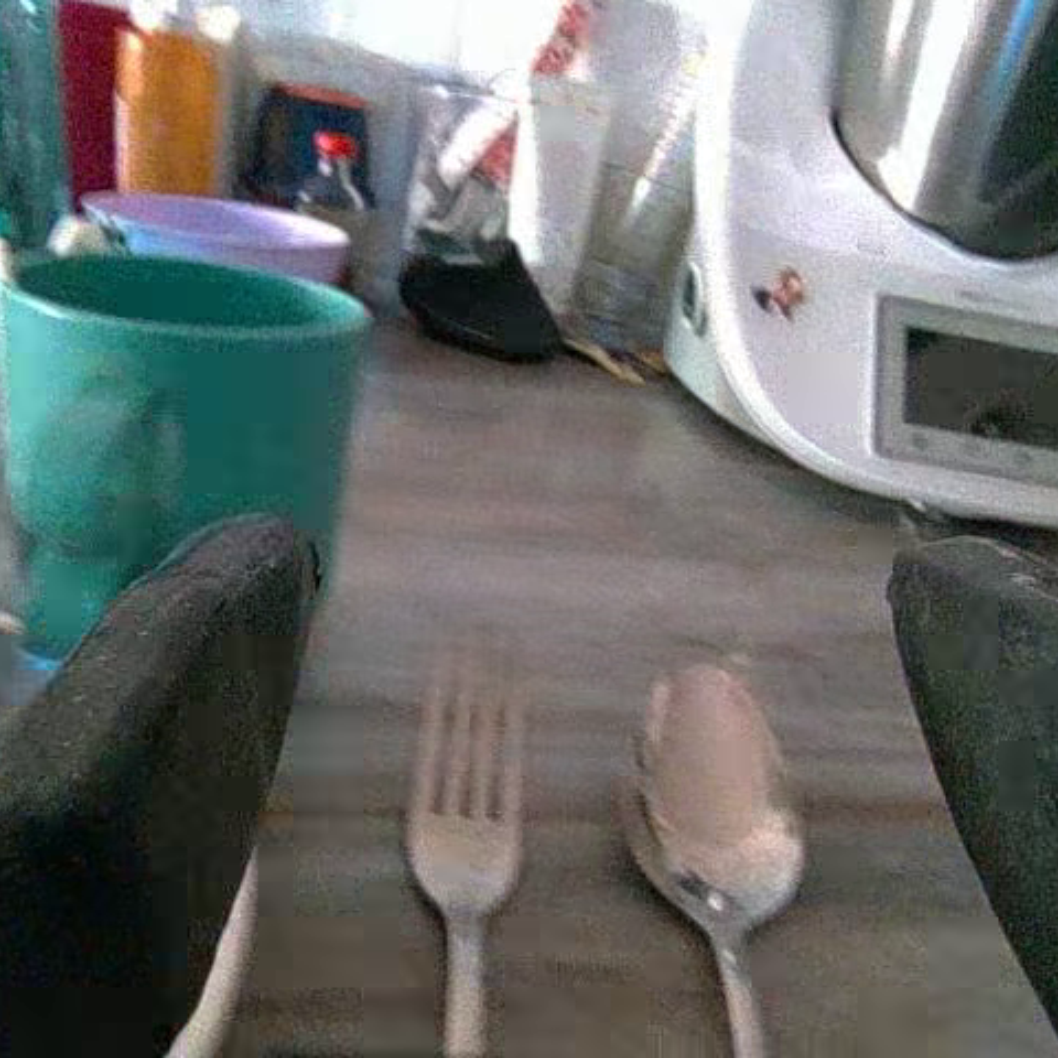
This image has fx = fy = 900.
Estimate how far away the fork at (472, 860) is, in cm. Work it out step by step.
Actual span: about 2.4 cm
Opposite edges: (406, 860), (521, 860)
Apparent span = 521 - 406 = 115 px
Distance = focal length * actual span / apparent span = 900 * 2.4 / 115 = 18.8 cm
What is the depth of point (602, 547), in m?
0.340
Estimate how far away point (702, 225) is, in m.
0.453
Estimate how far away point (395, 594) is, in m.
0.279
